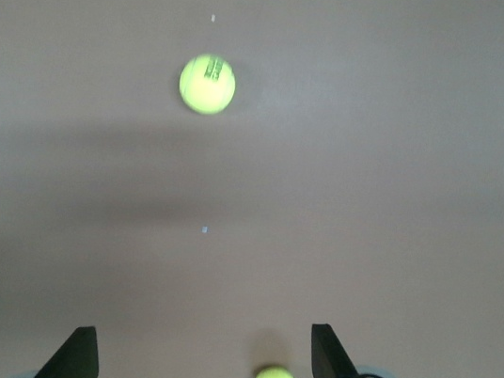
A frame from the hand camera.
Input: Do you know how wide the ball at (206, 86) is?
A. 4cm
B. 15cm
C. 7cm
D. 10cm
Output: C. 7cm
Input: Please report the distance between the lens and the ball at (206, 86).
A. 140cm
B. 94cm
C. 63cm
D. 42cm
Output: D. 42cm
